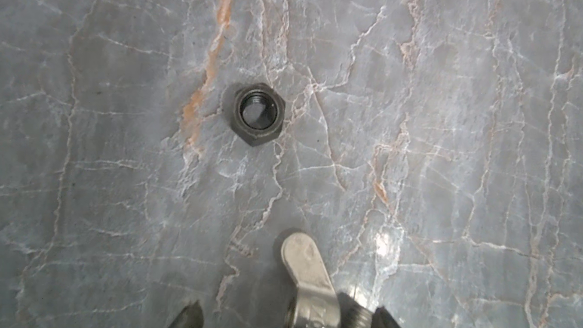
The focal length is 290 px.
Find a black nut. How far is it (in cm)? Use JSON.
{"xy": [258, 116], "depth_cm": 12.4}
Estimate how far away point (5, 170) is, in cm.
10.4
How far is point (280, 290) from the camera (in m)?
0.114
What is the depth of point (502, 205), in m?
0.139
